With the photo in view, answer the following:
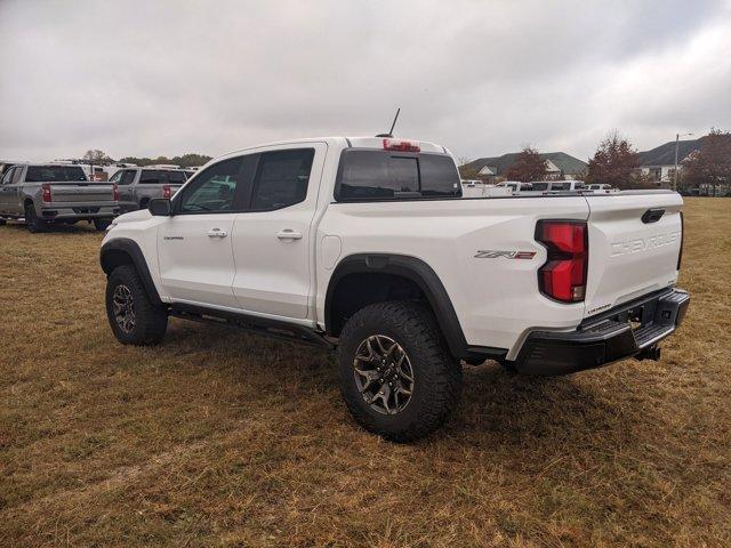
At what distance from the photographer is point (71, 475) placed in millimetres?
3096

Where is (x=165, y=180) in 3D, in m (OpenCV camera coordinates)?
(-5.79, -2.69, 16.42)

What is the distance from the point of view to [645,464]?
322 centimetres

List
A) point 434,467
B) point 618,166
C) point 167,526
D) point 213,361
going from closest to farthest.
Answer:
point 167,526
point 434,467
point 213,361
point 618,166

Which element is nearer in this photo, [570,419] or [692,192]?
[570,419]

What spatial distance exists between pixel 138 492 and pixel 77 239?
12.7 meters

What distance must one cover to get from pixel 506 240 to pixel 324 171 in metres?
1.51

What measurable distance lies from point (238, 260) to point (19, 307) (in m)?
4.38

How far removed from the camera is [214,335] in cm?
595

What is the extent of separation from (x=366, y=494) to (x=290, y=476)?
442 millimetres

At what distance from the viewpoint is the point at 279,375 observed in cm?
467

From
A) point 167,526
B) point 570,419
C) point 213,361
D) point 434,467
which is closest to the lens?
point 167,526

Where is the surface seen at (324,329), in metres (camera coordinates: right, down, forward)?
(-0.27, 0.37, 3.82)

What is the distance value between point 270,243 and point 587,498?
253 centimetres

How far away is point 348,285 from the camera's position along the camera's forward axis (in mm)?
3744

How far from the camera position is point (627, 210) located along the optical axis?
3074 millimetres

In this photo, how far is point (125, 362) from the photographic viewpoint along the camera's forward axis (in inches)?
197

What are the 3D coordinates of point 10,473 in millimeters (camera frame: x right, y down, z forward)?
(-1940, 1090, 3113)

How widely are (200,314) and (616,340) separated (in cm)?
339

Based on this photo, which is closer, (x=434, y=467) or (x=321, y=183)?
(x=434, y=467)

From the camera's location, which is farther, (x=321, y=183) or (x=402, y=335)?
(x=321, y=183)

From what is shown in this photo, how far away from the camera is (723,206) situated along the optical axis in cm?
3048

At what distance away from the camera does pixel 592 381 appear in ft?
14.7
